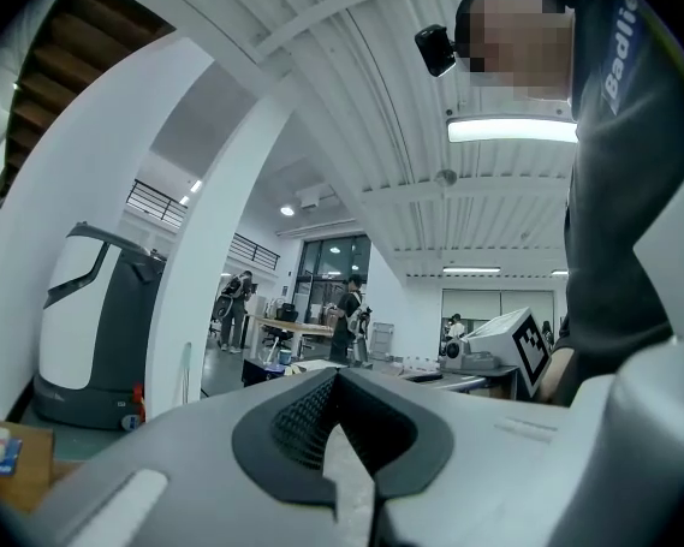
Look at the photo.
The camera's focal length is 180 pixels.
**I'd like to know which is nearer the camera: the spot at pixel column 239, row 238 or the spot at pixel column 266, row 142.**
the spot at pixel column 266, row 142

**What's the camera depth reading for the spot at pixel column 203, row 313? Use m.**
0.62 m

**Checking: how far is the spot at pixel column 426, row 216 from my camera right now? Use m.**
2.61 m

**By how much does the camera's distance to the spot at pixel column 274, row 274 exceed its distance to the spot at pixel column 418, row 195? Use m.**
5.47 m

**Depth to the spot at pixel column 196, row 266, please. Use m.**
0.60 m

